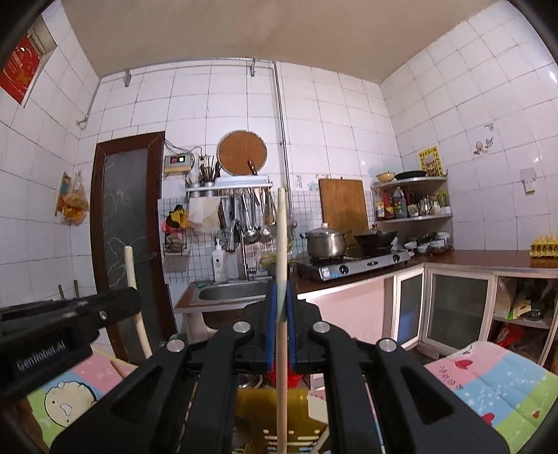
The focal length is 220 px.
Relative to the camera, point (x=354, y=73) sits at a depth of 6.0 ft.
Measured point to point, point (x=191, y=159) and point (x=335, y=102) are 4.7 ft apart.
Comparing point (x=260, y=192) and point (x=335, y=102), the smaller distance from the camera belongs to point (x=260, y=192).
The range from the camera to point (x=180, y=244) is 3.9 ft.
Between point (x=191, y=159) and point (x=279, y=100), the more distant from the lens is point (x=279, y=100).
